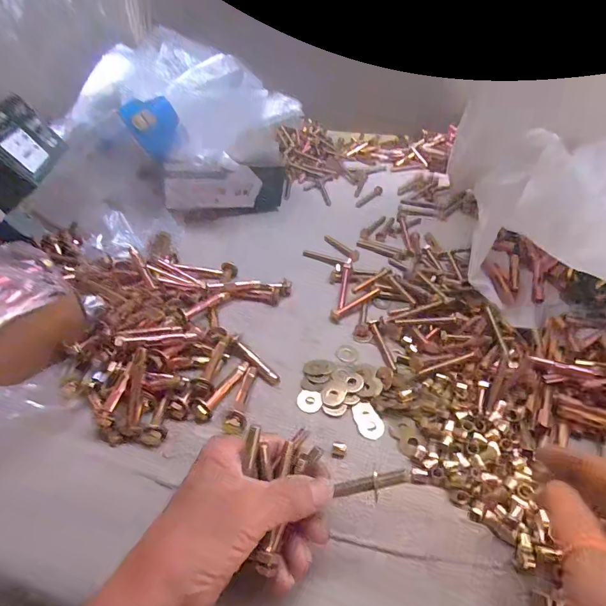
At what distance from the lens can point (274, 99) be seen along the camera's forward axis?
0.514 meters

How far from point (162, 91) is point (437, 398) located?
0.483 metres

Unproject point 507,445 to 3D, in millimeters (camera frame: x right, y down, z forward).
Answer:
(154, 107, 301)

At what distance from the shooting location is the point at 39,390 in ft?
1.022

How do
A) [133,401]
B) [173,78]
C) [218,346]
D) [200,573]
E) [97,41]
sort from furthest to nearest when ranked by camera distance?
[97,41]
[173,78]
[218,346]
[133,401]
[200,573]

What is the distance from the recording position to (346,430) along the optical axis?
32.7 centimetres

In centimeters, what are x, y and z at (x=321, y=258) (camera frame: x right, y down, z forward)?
(2.3, -5.6, 50.0)

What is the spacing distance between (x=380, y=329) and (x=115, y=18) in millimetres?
710

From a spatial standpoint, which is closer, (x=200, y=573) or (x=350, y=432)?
(x=200, y=573)

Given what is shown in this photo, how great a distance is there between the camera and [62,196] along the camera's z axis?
0.528 m

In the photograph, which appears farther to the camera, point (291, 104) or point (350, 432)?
point (291, 104)

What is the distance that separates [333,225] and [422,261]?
0.150 m

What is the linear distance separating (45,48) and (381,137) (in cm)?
57.1

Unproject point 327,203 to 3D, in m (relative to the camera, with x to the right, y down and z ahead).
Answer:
(0.037, -0.149, 0.601)

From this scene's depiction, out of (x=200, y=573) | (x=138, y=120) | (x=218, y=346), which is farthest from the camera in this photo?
(x=138, y=120)

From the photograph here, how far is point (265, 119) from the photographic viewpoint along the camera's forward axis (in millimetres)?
512

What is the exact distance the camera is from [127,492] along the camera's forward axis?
353mm

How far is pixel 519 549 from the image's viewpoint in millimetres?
257

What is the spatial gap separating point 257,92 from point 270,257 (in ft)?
0.670

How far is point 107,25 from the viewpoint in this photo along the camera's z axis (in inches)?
26.58

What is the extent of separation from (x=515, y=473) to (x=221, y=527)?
21.0 cm

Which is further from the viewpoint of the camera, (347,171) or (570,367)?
(347,171)

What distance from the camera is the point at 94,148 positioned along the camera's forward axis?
0.488 metres
